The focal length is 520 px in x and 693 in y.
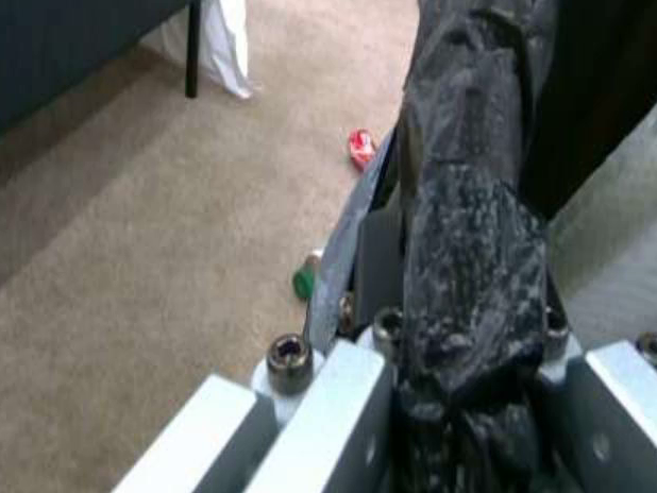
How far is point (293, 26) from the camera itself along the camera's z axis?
5.187 ft

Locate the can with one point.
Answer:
[363,145]

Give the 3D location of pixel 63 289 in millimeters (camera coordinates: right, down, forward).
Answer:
(-380, 45, 803)

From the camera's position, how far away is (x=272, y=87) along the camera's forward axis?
1313 mm

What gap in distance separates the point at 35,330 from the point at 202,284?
22.6 centimetres

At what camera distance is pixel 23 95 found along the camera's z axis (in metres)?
0.702

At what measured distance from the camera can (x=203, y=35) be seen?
119.1 centimetres

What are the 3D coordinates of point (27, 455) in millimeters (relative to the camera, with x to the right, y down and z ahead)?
(-340, 177, 646)

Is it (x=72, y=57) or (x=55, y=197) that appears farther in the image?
(x=55, y=197)

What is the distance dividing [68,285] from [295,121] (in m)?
0.582

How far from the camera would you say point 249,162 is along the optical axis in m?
1.096

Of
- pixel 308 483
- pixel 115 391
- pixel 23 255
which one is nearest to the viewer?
pixel 308 483

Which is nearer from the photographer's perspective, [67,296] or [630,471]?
[630,471]

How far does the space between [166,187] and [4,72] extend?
34.7 centimetres

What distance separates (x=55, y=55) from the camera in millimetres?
733

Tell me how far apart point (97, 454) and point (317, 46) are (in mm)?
1098

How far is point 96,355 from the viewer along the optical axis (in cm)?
74.7

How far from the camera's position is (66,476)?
0.641m
